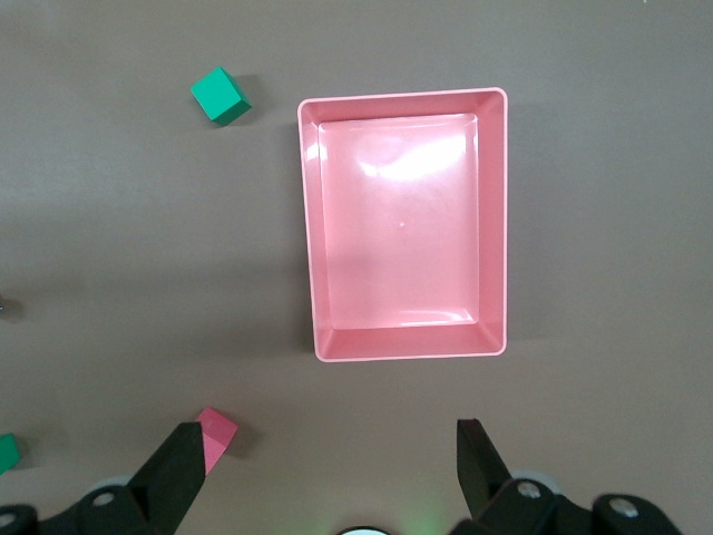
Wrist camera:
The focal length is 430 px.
Looking at the picture, what's the actual width of the pink tray seen at (x=404, y=172)? 24.7 centimetres
Looking at the picture, what's the actual width of the green cube seen at (x=218, y=94)? 5.3 centimetres
What's the range from the camera to the pink tray seen at (x=404, y=172)? 60.1 centimetres
How far from the camera would you say the green cube seen at (x=218, y=94) is? 54.5 centimetres
